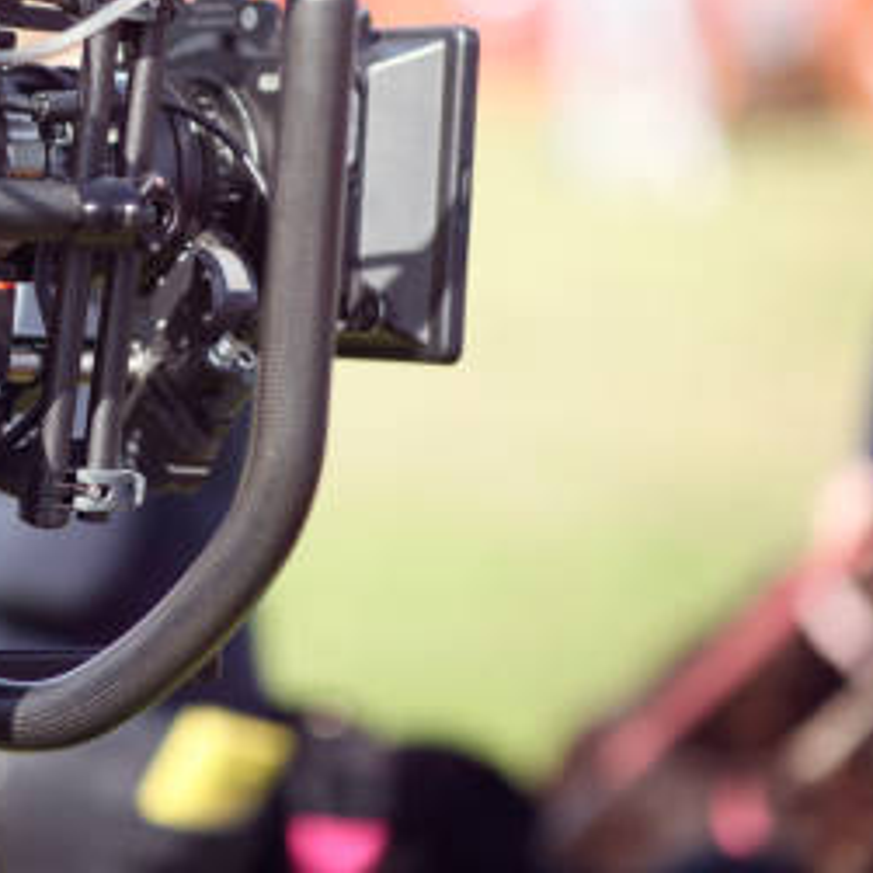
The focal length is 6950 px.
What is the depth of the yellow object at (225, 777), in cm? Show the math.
Edges: (144, 770), (285, 770)
Physical size ≈ 7.0 cm
Apparent size = 285 - 144 = 141 px
Depth = focal length × physical size / apparent size = 6950 × 7.0 / 141 = 345.0 cm
